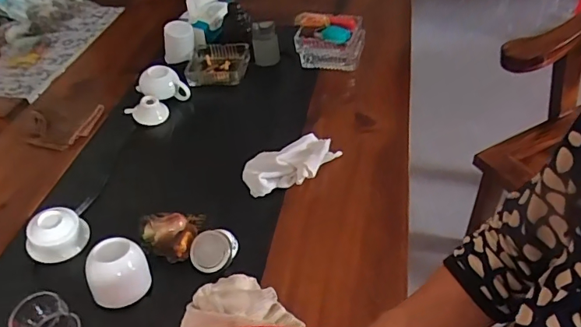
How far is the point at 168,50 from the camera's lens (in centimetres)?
100.5

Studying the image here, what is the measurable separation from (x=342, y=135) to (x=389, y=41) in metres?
0.393

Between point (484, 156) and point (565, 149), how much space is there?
3.204ft

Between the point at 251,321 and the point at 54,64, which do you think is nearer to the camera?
the point at 251,321

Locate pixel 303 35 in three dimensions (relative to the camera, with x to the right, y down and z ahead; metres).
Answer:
(0.026, -0.260, 0.953)

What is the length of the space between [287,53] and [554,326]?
33.53 inches

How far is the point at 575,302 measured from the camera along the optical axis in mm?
251

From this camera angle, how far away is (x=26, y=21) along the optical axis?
151.3cm

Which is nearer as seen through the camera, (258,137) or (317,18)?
(317,18)

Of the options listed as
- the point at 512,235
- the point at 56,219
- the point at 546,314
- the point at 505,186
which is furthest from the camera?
the point at 505,186

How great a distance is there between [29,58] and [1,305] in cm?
101.9

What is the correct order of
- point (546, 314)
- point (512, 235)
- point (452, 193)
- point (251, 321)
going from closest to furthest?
point (546, 314) → point (512, 235) → point (251, 321) → point (452, 193)

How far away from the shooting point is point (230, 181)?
1.019m

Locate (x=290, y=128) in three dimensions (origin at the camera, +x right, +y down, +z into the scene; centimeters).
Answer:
(-0.1, -7.9, 106.7)

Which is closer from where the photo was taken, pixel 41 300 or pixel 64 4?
pixel 41 300

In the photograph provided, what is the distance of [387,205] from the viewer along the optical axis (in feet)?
2.279

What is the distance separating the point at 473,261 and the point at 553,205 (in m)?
0.087

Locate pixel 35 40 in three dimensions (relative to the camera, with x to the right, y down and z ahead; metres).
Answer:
(-0.807, -0.391, 1.485)

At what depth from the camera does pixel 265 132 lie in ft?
3.386

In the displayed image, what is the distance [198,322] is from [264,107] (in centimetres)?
57.8

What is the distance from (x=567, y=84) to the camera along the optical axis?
127.8 cm

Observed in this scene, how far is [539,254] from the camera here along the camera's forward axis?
0.361 metres

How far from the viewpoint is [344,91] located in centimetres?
96.9
